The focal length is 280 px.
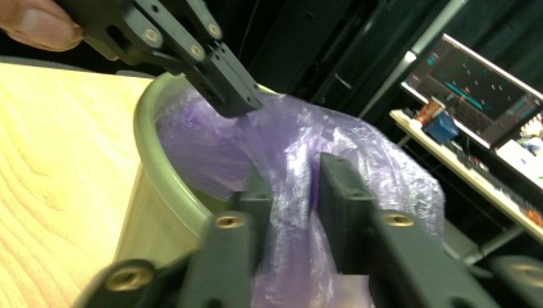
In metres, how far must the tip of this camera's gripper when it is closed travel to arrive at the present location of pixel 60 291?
0.25

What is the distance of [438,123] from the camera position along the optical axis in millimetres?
1362

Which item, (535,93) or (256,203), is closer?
(256,203)

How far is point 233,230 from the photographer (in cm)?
6.2

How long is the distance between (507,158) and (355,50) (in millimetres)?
1019

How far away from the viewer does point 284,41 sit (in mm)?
1490

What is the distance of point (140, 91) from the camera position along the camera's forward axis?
1.693 feet

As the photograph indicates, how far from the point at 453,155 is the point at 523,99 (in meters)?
0.48

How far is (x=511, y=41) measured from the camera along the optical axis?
4.850 feet

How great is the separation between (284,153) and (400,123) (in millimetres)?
1433

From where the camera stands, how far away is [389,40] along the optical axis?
1840 mm

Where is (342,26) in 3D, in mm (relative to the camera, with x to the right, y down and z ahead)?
(383, -681, 1481)

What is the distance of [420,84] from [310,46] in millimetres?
708

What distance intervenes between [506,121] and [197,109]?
6.064ft

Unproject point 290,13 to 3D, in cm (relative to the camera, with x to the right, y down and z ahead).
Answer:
(9.9, -72.5, 143.3)

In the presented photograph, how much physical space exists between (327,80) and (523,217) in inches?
42.41

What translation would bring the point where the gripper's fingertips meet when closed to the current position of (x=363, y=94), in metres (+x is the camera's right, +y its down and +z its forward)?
(0.665, -0.442, 1.920)

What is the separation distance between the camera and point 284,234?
8.6 cm

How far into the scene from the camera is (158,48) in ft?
0.38

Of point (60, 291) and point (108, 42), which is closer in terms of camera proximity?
point (108, 42)

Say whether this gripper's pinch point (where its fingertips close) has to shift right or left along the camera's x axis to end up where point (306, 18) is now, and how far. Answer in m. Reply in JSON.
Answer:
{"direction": "right", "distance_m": 0.174}

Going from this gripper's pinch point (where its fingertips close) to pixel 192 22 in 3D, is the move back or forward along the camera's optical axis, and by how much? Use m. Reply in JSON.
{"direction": "forward", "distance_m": 0.031}

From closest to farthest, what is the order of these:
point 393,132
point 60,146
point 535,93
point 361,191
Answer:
point 361,191
point 60,146
point 535,93
point 393,132

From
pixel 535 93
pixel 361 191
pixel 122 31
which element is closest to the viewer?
pixel 361 191

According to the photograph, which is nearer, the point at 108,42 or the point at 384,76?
the point at 108,42

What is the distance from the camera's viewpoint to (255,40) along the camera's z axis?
1525 mm

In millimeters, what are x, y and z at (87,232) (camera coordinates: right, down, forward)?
(-187, 80, 282)
